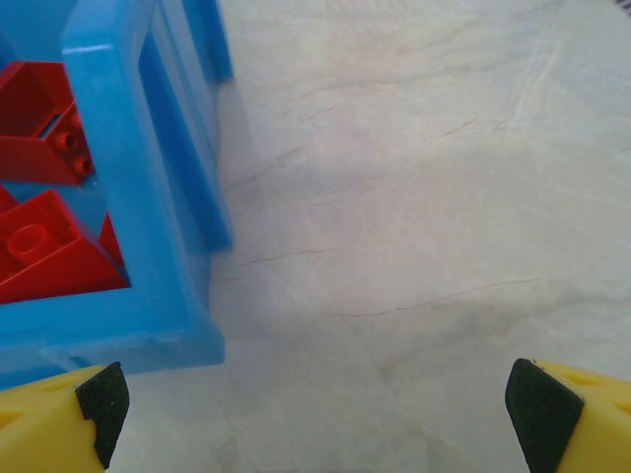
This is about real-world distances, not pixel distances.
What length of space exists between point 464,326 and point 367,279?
0.140 ft

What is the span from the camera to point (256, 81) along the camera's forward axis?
0.257m

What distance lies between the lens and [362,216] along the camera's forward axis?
0.610 feet

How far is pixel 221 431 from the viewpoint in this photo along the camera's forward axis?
0.441 ft

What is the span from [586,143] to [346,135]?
128 millimetres

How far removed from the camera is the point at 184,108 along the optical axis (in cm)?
12.4

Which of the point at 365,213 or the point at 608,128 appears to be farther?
the point at 608,128

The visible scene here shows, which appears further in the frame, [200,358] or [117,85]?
[200,358]

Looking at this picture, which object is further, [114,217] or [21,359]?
[21,359]

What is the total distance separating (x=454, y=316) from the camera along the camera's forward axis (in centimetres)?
15.4

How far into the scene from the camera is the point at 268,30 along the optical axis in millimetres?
297

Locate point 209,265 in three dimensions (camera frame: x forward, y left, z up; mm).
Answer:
(173, 45, -12)

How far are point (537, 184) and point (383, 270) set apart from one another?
94mm

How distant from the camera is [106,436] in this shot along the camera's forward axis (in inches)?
3.34

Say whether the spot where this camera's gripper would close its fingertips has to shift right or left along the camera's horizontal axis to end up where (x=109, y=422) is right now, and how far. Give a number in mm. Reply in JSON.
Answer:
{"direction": "left", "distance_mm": 47}

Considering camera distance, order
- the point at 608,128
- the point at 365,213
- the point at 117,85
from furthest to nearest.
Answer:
the point at 608,128 → the point at 365,213 → the point at 117,85

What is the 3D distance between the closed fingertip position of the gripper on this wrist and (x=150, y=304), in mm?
46

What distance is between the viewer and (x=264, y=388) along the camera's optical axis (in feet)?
0.466

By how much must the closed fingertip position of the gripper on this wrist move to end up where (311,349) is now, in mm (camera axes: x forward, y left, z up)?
(57, 1, -8)

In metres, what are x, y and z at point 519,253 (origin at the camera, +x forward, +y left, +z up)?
(0.169, -0.091, -0.007)

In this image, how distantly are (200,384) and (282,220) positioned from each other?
82mm

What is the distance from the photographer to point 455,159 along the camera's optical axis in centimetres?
20.4

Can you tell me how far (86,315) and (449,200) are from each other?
15.9 centimetres

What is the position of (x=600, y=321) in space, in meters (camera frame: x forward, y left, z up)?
(0.149, -0.113, -0.033)

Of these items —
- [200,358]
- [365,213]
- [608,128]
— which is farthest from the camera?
[608,128]

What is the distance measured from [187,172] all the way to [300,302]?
6.8cm

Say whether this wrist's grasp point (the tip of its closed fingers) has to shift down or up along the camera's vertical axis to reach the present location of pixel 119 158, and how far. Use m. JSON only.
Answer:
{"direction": "up", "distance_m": 0.052}
